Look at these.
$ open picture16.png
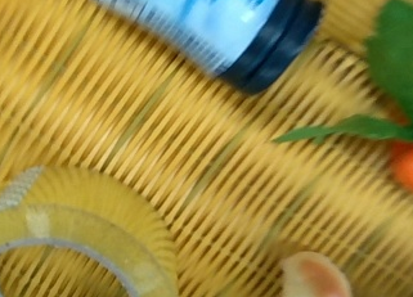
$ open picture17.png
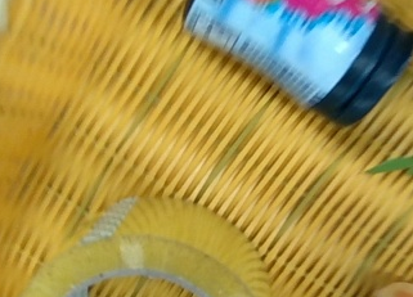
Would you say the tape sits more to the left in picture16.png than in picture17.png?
yes
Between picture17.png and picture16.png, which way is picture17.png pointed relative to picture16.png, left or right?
left
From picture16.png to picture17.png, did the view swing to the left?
yes
